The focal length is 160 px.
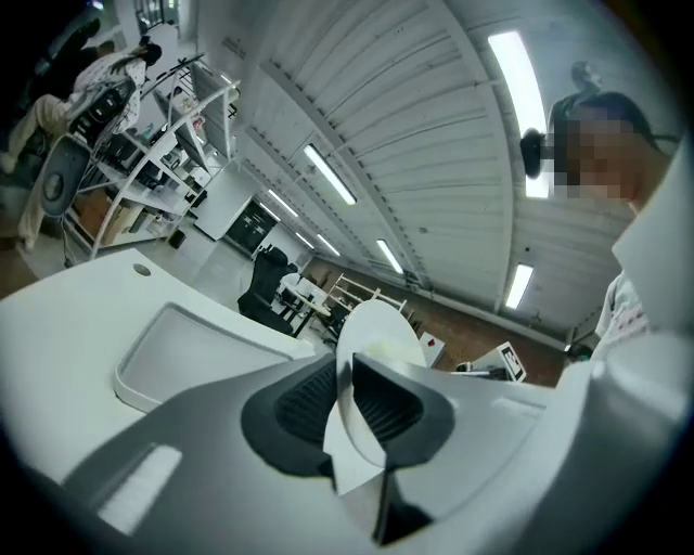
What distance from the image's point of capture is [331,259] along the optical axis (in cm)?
494.9

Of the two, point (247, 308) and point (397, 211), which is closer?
point (247, 308)

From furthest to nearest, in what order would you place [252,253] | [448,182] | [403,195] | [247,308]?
[252,253] → [403,195] → [448,182] → [247,308]

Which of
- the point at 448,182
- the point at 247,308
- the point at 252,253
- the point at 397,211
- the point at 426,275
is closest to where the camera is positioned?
the point at 247,308

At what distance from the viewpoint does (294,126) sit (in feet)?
6.37

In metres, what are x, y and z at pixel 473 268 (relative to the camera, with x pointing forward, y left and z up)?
(2.332, -2.125, 0.119)

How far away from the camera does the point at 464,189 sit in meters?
1.42

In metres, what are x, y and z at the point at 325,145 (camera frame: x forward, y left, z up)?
(2.041, 0.293, 1.917)

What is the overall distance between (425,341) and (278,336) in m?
3.12

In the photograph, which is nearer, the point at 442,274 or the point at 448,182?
the point at 448,182

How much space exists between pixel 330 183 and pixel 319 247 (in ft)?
7.20

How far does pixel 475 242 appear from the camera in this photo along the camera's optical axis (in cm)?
189.8

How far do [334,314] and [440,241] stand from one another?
8.838 feet

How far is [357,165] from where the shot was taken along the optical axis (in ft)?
6.63

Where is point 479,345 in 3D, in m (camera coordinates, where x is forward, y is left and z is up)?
(2.606, -2.690, -1.407)

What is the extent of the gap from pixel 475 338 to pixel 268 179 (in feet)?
21.35

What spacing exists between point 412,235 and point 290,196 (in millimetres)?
3465

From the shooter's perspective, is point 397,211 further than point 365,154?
Yes

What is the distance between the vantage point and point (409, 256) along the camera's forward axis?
3.16 meters

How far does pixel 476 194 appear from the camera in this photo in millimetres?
1362

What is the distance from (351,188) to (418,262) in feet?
6.77

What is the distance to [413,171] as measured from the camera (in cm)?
166.4

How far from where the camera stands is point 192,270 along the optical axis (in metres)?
1.99
